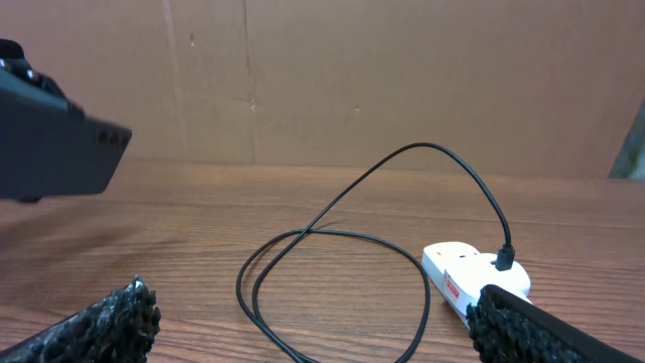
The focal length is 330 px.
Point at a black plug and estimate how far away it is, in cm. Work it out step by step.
Pixel: (507, 252)
Edge pixels: (502, 270), (508, 246)
Span in the image = √((508 - 502)² + (270 - 246)²) = 25 px
True span ≈ 2.2 cm
Distance = focal length · true span / span in the image = 330 · 2.2 / 25 = 29.0 cm
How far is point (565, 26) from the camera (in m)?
0.501
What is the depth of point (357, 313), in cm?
31.7
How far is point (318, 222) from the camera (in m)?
0.461
